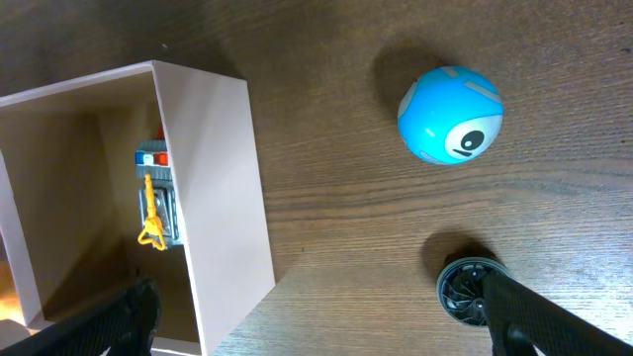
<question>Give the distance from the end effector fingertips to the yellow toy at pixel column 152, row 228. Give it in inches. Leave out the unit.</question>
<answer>7</answer>
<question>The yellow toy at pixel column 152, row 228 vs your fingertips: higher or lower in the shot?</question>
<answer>higher</answer>
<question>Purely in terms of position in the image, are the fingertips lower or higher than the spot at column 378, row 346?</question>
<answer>higher</answer>
